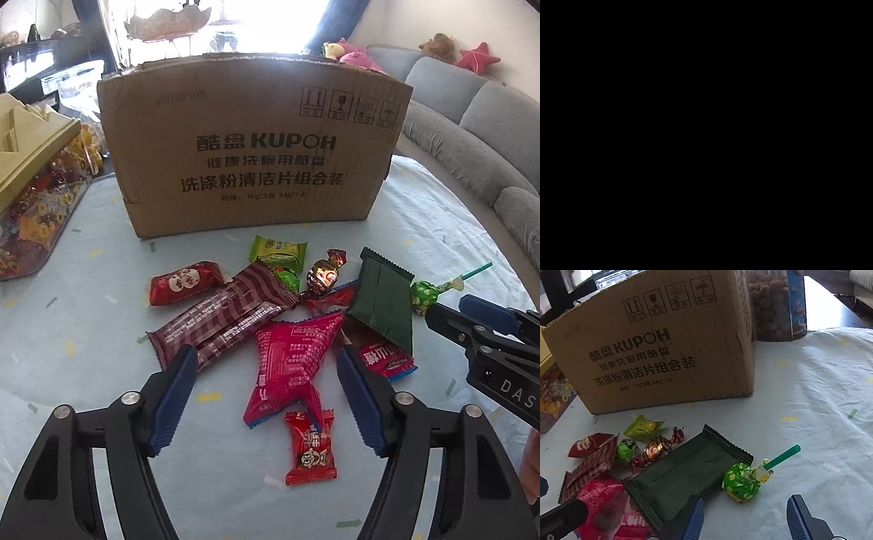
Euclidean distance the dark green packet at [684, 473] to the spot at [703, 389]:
4 in
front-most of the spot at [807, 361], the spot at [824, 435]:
the spot at [824, 435]
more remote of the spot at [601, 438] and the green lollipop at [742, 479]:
the spot at [601, 438]
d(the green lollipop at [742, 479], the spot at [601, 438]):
7 in
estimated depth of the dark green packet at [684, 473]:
6 in
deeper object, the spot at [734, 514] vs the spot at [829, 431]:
the spot at [829, 431]
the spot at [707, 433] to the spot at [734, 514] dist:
3 in
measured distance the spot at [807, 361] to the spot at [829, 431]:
5 in
